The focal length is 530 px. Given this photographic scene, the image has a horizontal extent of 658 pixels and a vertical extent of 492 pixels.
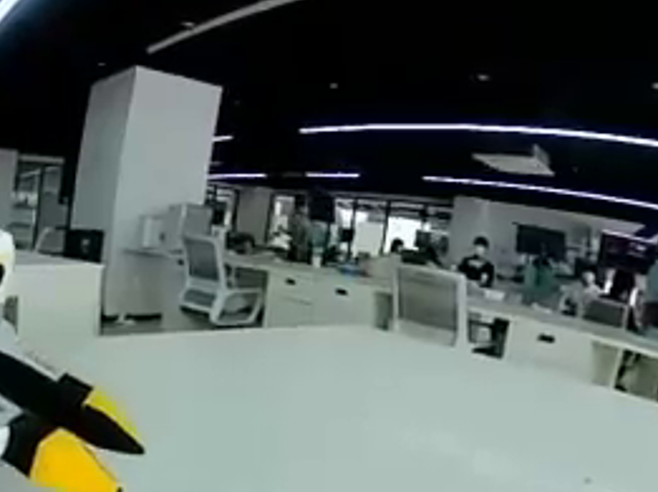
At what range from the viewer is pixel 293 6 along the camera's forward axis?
377.6 cm

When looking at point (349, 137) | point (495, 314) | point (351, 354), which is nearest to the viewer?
point (351, 354)

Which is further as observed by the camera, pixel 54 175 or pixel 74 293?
pixel 54 175

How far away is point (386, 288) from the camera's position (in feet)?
9.540

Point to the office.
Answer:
(540,298)

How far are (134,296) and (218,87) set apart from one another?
7.523 feet

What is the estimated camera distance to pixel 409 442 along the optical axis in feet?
1.549

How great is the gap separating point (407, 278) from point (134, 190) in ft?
10.063

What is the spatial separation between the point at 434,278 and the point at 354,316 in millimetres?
575

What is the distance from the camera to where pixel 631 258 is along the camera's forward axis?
450.0 centimetres

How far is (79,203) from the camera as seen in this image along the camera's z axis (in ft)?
16.611

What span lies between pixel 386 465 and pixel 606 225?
5.137 meters

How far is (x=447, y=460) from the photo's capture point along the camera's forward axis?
438 mm

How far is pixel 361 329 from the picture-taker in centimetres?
122.1

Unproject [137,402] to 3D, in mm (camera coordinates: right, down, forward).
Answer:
(-190, 147, 482)

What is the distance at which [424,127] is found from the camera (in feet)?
16.568

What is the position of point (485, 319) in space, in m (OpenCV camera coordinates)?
(0.789, 0.349, 2.586)

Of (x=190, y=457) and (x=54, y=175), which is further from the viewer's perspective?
(x=54, y=175)
